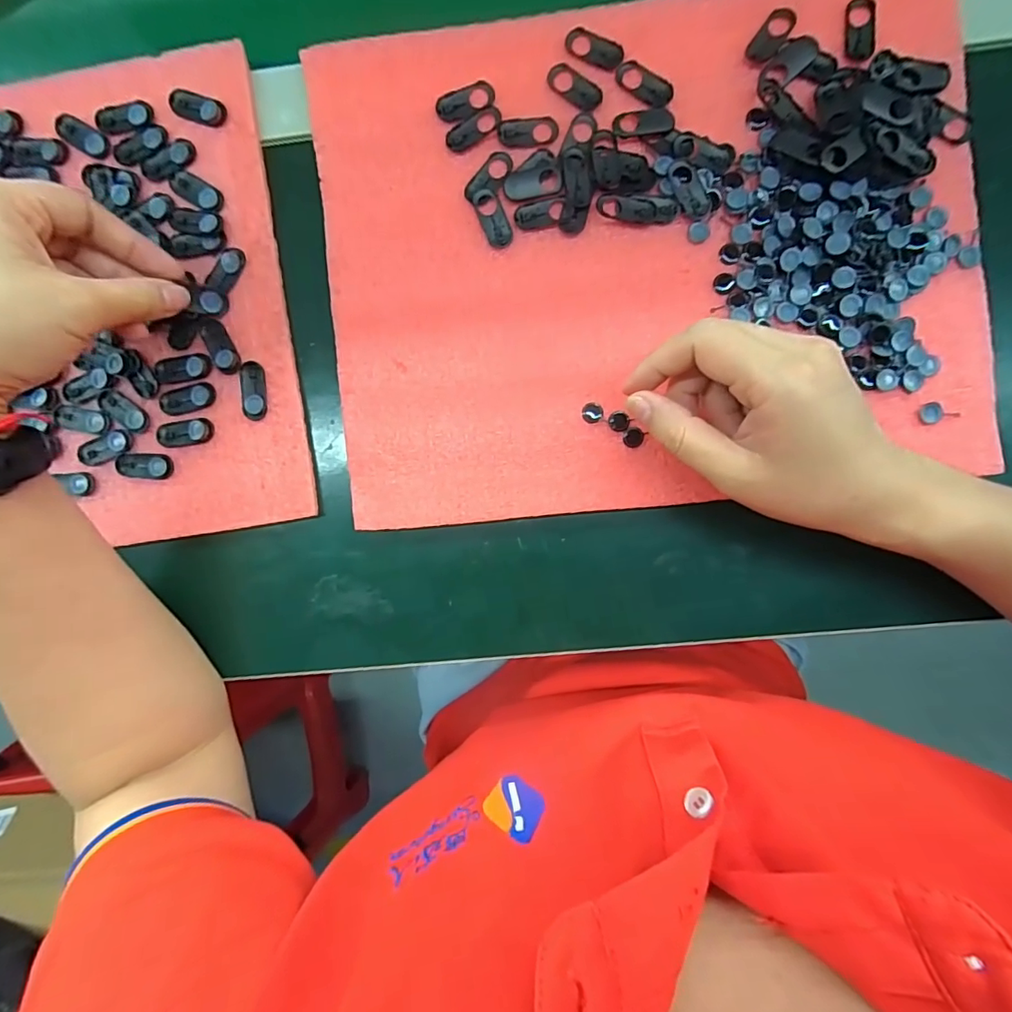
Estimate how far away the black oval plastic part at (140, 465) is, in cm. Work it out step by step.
Edge pixels: (114, 465), (173, 467)
Real span ≈ 3.3 cm
Apparent span = √((173 - 114)² + (467 - 465)²) = 59 px
Focal length ≈ 520 px
Distance from the camera = focal length · real span / apparent span = 520 · 3.3 / 59 = 29.1 cm
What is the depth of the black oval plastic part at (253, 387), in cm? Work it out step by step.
Edge pixels: (250, 361), (256, 421)
Real span ≈ 3.3 cm
Apparent span = √((256 - 250)² + (421 - 361)²) = 60 px
Distance from the camera = focal length · real span / apparent span = 520 · 3.3 / 60 = 28.6 cm
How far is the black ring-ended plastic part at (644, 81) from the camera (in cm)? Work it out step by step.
Edge pixels: (617, 68), (670, 101)
Real span ≈ 3.3 cm
Apparent span = √((670 - 617)² + (101 - 68)²) = 62 px
Distance from the camera = focal length · real span / apparent span = 520 · 3.3 / 62 = 27.7 cm
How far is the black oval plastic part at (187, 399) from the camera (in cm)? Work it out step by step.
Edge pixels: (159, 406), (215, 392)
Real span ≈ 3.2 cm
Apparent span = √((215 - 159)² + (406 - 392)²) = 58 px
Distance from the camera = focal length · real span / apparent span = 520 · 3.2 / 58 = 28.7 cm
